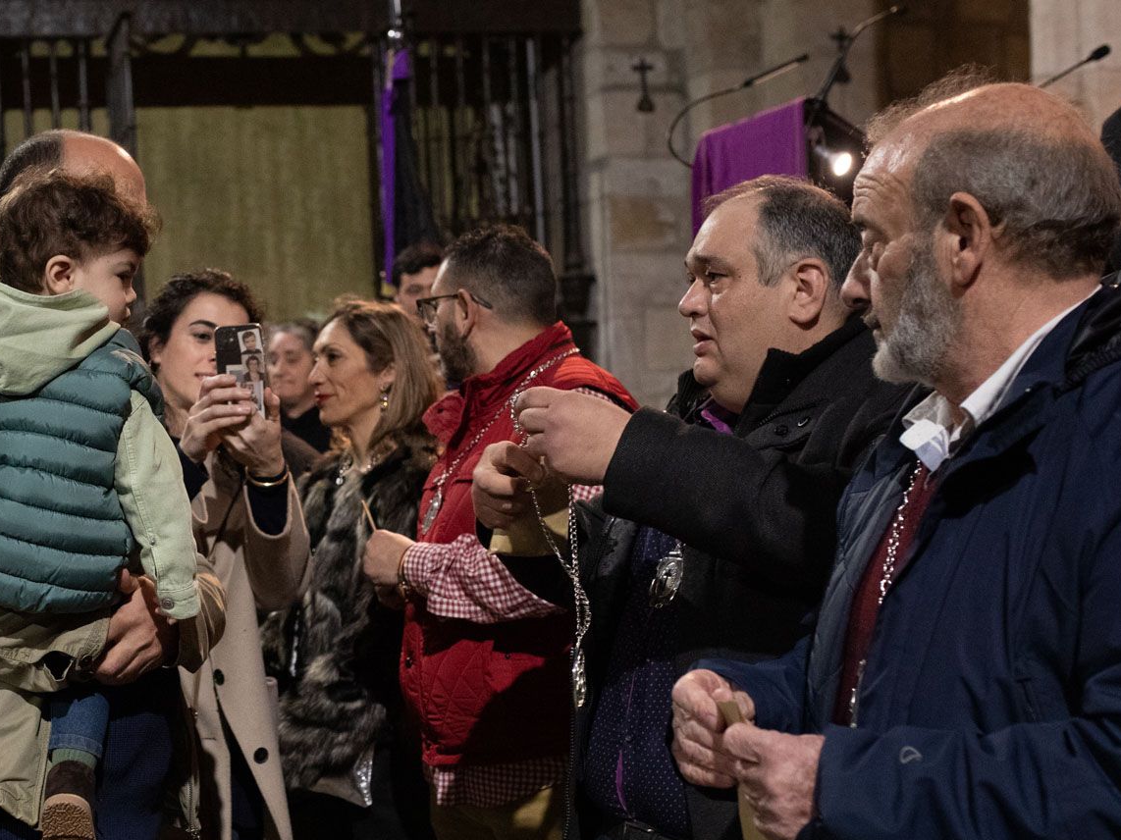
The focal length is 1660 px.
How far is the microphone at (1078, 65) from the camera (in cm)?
424.0
